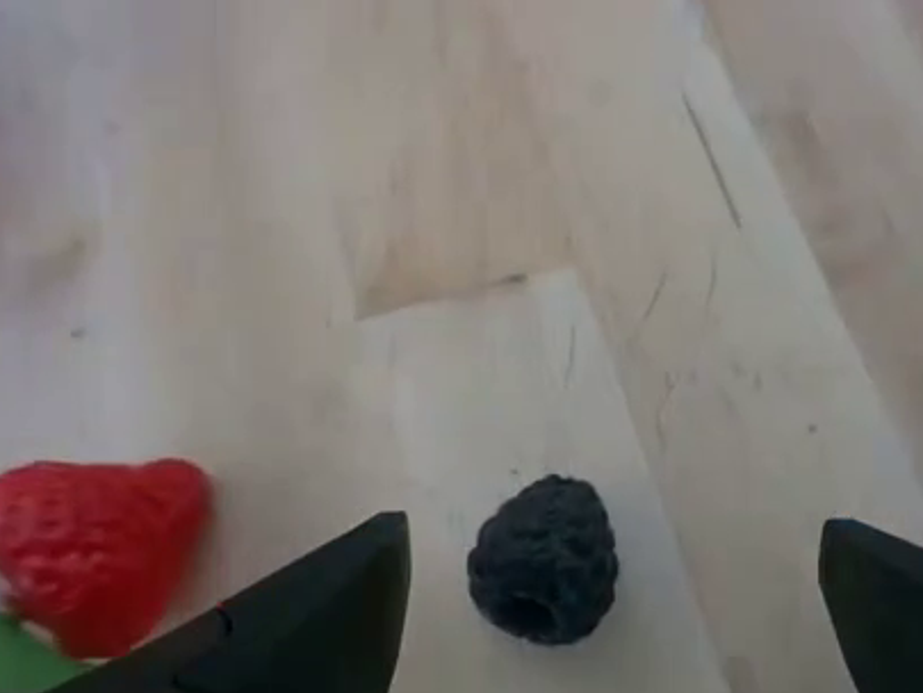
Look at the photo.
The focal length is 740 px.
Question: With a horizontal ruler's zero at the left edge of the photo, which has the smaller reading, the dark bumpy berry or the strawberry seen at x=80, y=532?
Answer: the strawberry

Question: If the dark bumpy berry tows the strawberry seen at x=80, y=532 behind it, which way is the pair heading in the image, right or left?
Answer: right

